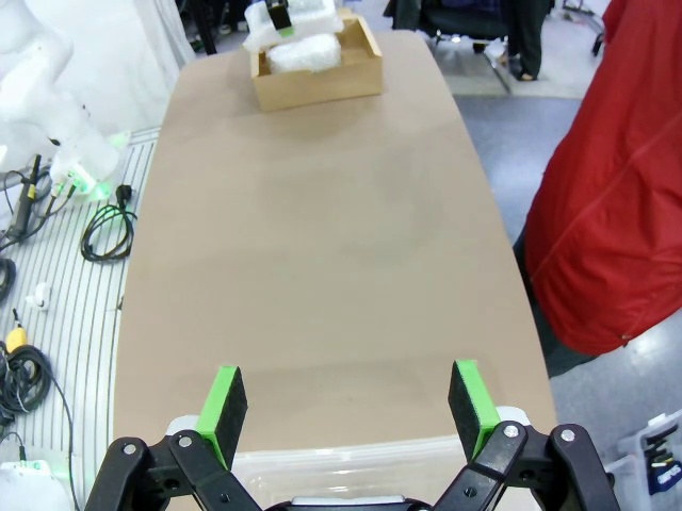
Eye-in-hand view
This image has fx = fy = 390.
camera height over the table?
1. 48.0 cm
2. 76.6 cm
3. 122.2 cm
1. 48.0 cm
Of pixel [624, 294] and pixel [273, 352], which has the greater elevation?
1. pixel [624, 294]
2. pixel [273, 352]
1. pixel [624, 294]
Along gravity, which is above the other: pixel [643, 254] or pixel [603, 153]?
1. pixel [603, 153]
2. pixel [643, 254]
1. pixel [603, 153]
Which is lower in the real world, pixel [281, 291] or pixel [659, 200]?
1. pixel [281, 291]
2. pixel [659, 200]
1. pixel [281, 291]
